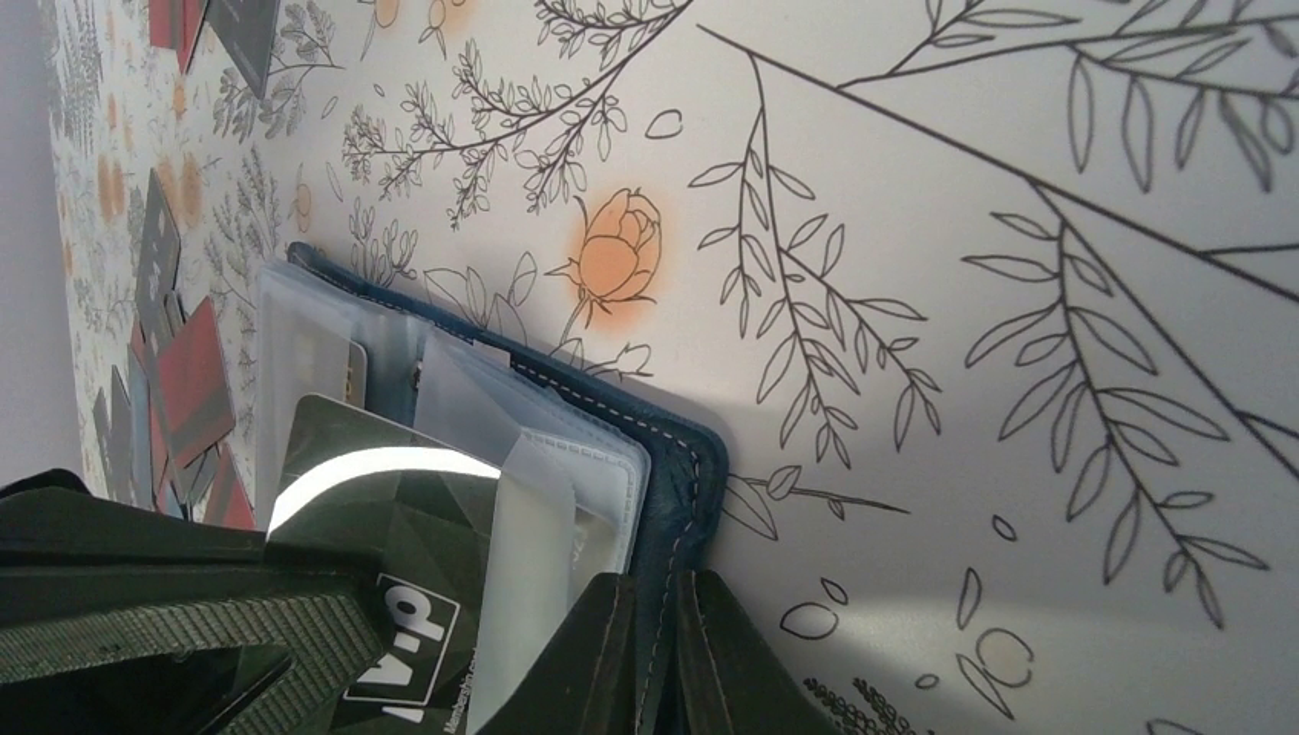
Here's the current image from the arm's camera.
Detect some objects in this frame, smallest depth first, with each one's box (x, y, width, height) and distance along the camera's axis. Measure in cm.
blue card wallet: [288, 242, 440, 491], 9.4 cm
grey card: [267, 395, 232, 340], 10.8 cm
grey card: [343, 341, 25, 68], 14.1 cm
red card: [158, 299, 78, 168], 28.3 cm
grey card: [135, 172, 46, 200], 30.9 cm

